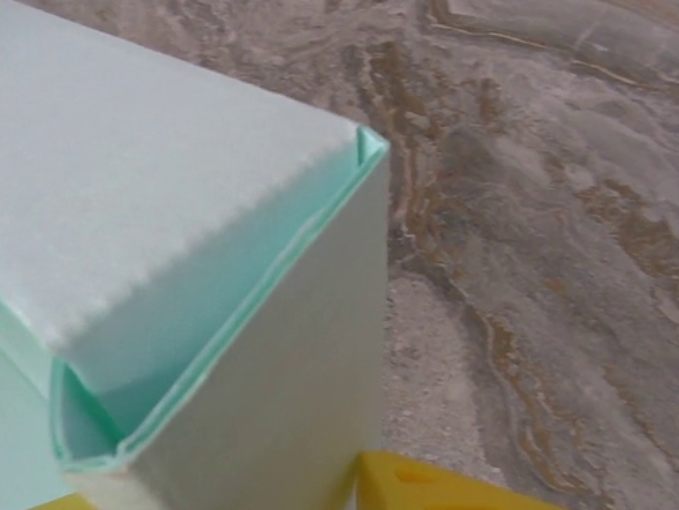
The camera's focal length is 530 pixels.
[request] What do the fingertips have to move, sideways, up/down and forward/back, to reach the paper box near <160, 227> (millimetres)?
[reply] left 14 / up 52 / back 15
